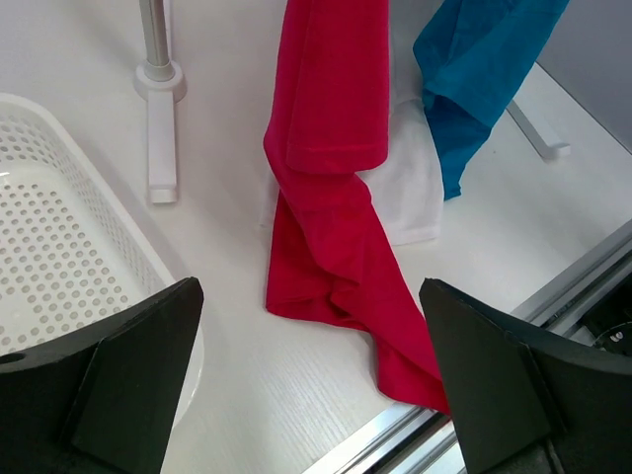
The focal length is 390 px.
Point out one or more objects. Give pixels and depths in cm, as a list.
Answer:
- white t-shirt (415,193): 48.3 cm
- red t-shirt (331,89): 21.3 cm

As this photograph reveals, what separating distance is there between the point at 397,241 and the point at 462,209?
0.374 ft

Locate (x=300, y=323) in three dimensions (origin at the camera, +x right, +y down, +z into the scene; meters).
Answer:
(-0.017, 0.086, 0.399)

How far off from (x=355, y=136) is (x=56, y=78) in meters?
0.440

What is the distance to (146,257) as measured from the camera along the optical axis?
1.023ft

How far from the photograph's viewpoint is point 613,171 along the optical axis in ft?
2.003

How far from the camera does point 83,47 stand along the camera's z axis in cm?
50.3

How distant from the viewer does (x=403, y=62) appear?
46.9cm

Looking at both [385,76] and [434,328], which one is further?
[385,76]

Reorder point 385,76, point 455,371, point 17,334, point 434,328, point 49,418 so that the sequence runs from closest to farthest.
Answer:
point 49,418
point 455,371
point 434,328
point 385,76
point 17,334

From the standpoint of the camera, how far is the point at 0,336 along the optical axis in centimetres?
33.6

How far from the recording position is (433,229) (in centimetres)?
48.3

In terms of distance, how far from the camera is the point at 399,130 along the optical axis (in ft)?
1.632

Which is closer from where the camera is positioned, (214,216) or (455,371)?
(455,371)

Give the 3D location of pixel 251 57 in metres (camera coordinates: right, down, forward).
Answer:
(-0.096, -0.265, 0.556)

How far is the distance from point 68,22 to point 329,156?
499 millimetres

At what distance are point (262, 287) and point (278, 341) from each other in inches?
2.30

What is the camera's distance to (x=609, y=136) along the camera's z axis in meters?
0.649
